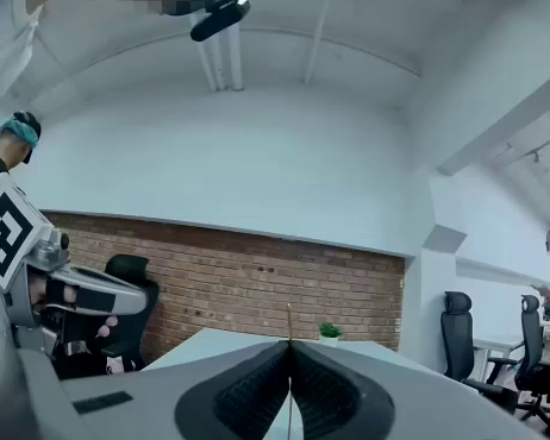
- The surface at x=337, y=307 is how far from the camera?
A. 1.081 m B. 2.221 m
- A. 1.081 m
- Tell me the distance from the viewpoint to the surface at x=200, y=233.
A. 1.808 m B. 1.234 m C. 0.842 m
- B. 1.234 m
- The surface at x=424, y=193 — depth?
A. 1.124 m B. 0.759 m C. 1.667 m D. 0.512 m
- A. 1.124 m
